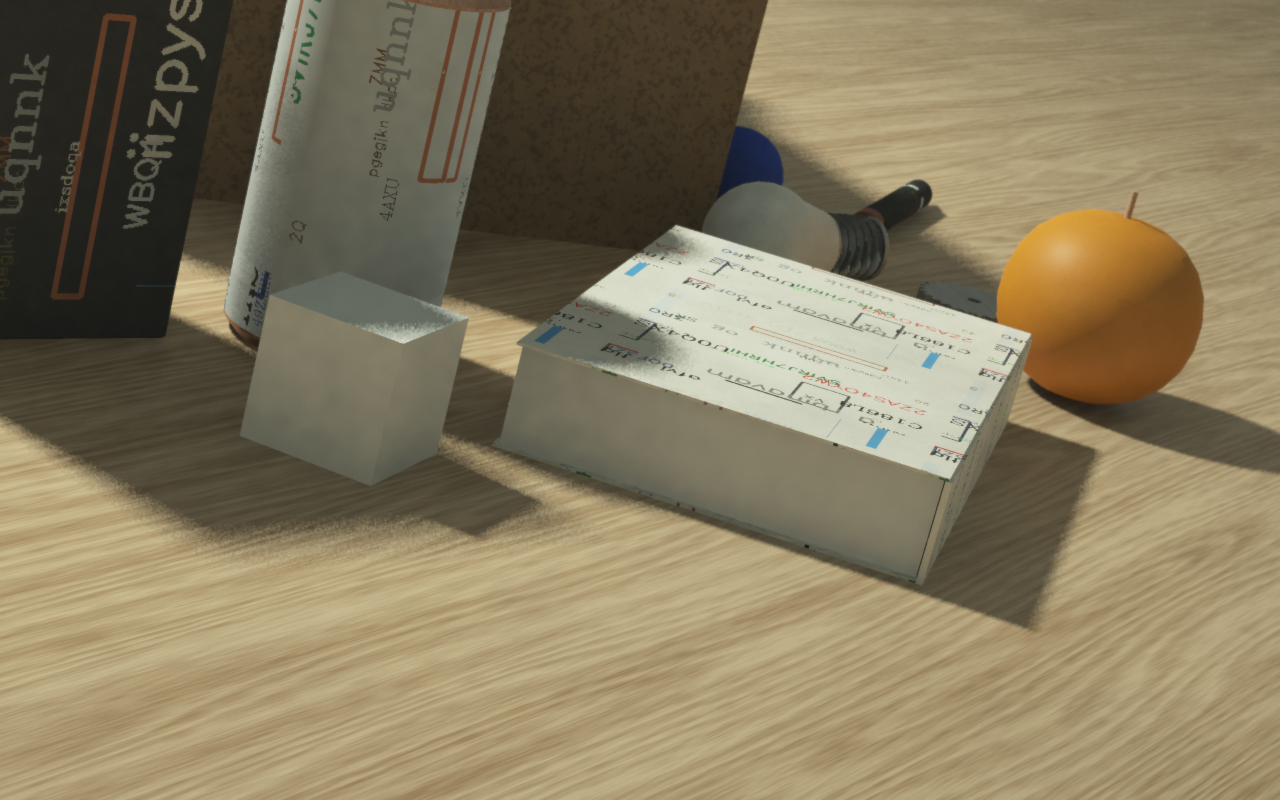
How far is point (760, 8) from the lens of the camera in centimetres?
105.5

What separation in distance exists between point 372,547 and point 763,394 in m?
0.150

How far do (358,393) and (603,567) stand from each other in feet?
0.271

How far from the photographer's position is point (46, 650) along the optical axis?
2.006 ft

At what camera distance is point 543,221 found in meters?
1.051

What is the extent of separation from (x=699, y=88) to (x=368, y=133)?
266 mm

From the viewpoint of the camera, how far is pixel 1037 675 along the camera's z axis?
74.5 cm

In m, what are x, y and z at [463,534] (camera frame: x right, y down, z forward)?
(-0.047, 0.036, 0.740)

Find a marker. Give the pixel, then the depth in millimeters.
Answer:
[900,203], 1215 millimeters

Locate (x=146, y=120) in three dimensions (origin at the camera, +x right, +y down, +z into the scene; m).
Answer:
(-0.143, -0.081, 0.799)

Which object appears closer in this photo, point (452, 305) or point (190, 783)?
point (190, 783)

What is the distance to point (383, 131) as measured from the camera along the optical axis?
816mm

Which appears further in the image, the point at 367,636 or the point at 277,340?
the point at 277,340

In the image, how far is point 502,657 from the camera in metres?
0.669

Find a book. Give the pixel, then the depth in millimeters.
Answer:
(771, 398), 813 millimeters

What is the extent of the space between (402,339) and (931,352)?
22.5 cm

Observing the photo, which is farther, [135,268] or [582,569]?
[135,268]

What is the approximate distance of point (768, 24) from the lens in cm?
166.4

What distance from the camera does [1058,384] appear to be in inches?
39.52
